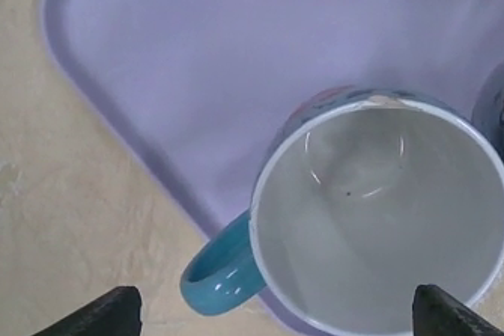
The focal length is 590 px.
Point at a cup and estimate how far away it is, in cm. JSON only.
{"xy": [382, 198], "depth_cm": 28.1}
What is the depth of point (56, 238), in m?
0.296
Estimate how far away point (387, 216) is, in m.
0.268
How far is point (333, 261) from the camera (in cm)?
23.1
